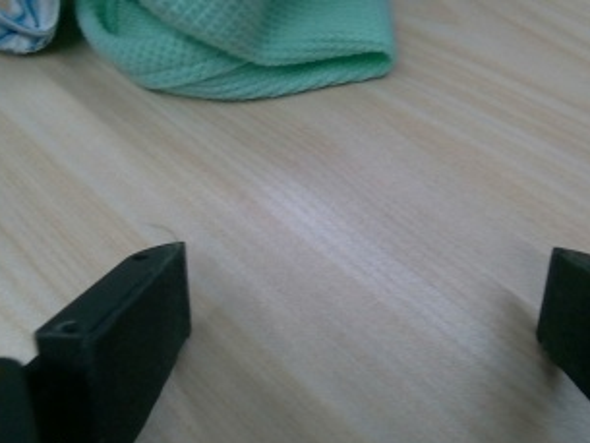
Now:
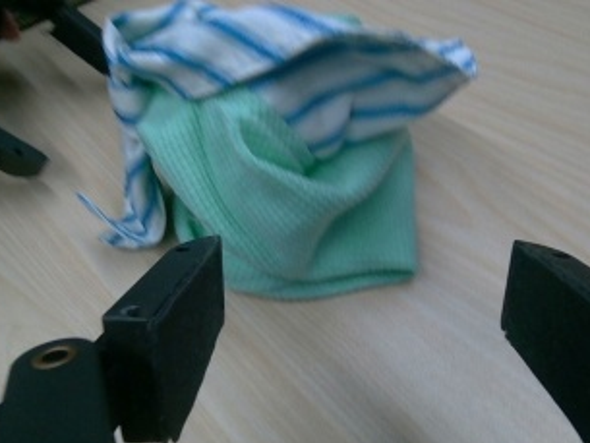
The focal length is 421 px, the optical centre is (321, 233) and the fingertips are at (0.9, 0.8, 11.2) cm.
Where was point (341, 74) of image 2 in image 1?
out of view
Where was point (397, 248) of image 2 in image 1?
[369, 25]
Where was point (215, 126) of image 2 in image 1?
out of view
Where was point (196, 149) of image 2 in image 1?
out of view
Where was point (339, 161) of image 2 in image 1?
out of view
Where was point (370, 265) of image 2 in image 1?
[336, 45]
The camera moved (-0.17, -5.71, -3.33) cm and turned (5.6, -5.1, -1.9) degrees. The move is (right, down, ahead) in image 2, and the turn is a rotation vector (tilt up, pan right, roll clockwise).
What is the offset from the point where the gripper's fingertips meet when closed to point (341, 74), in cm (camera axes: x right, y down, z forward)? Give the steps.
Same point in image 1: out of view, so can't triangulate
Estimated depth ≈ 13.7 cm
Right of the camera = (x − centre x) × depth ÷ focal length = (341 − 321) × 13.7 ÷ 421 = 0.7 cm
Down from the camera = (y − centre y) × depth ÷ focal length = (74 − 233) × 13.7 ÷ 421 = -5.2 cm
From the fingertips = (right, down, depth) − fingertips = (0.7, -5.2, 13.7) − (0.9, 0.8, 11.2) = (-0.2, -6.0, 2.5) cm
Would closing now pinch that exact spot? no
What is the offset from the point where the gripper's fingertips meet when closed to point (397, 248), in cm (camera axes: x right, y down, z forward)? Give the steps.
Same point in image 1: (369, 25)
Lens distortion: small
Corrected for the turn = (369, 25) rotated by (-5.6, 5.1, 1.9) degrees = (411, 74)
Parallax in y = 74 − 248 = -174 px
Pixels from centre = 74 − 233 = -159 px
Depth = (focal length × move down − pixels from centre × move ahead) ÷ parallax = (421 × (-5.71) − (-159) × (-3.33)) ÷ (-174) = (-2403.91 − 529.47) ÷ (-174) = -2933.38 ÷ (-174) = 16.9 cm
Right of the camera = (x − centre x) × depth ÷ focal length = (397 − 321) × 16.9 ÷ 421 = 3.1 cm
Down from the camera = (y − centre y) × depth ÷ focal length = (248 − 233) × 16.9 ÷ 421 = 0.6 cm
From the fingertips = (right, down, depth) − fingertips = (3.1, 0.6, 16.9) − (0.9, 0.8, 11.2) = (2.2, -0.2, 5.7) cm
Would closing now pinch that exact spot? no
